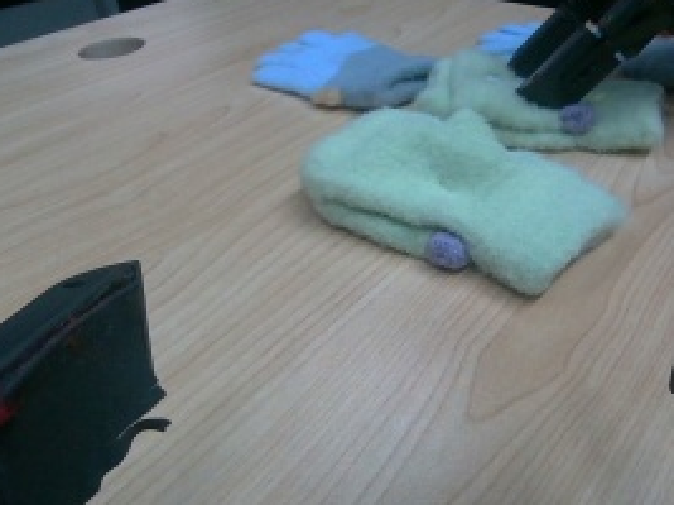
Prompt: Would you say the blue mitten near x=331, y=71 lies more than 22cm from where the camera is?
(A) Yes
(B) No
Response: (A) Yes

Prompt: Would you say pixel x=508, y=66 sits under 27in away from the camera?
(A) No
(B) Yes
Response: (B) Yes

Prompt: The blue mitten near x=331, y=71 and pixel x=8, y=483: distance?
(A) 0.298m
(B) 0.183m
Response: (A) 0.298m

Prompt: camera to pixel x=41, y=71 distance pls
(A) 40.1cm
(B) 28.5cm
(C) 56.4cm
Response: (A) 40.1cm

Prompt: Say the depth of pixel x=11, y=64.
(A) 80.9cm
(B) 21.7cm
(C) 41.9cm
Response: (C) 41.9cm

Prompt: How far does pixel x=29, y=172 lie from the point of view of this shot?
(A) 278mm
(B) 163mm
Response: (A) 278mm

